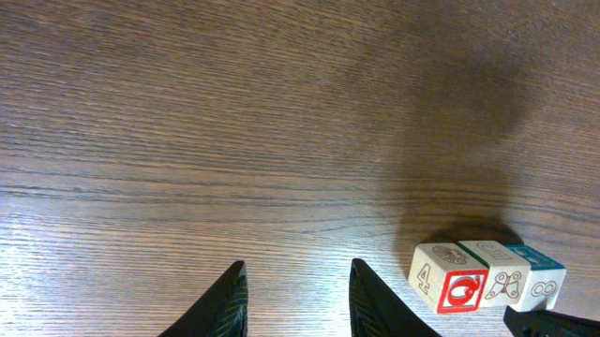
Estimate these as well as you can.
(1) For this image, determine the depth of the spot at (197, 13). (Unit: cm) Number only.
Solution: 13.6
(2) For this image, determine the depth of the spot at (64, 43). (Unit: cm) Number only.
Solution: 12.8
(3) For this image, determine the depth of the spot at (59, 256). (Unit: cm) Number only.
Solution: 15.2
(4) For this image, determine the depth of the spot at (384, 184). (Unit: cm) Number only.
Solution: 18.1
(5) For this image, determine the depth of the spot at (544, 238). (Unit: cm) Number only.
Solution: 22.2
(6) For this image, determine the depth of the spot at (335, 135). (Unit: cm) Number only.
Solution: 16.5
